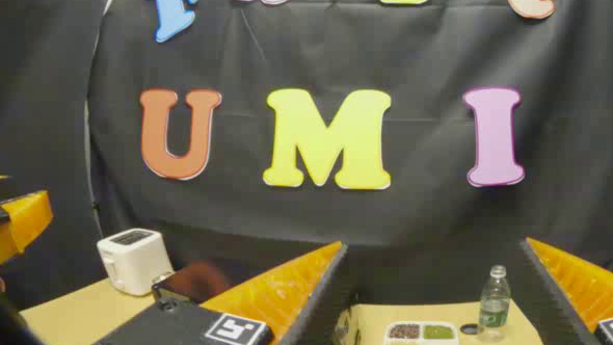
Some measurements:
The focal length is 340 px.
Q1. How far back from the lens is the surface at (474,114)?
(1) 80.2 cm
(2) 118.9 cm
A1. 1

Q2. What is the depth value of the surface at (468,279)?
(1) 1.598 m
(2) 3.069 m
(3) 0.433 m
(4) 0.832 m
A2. 4

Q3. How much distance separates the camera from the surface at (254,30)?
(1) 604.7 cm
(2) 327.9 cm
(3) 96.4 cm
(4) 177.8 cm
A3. 3

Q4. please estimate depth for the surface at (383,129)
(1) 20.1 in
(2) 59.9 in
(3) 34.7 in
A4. 3

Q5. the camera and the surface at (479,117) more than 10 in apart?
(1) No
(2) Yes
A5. 2

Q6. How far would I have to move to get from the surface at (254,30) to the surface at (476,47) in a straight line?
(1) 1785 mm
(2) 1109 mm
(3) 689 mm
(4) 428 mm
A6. 3

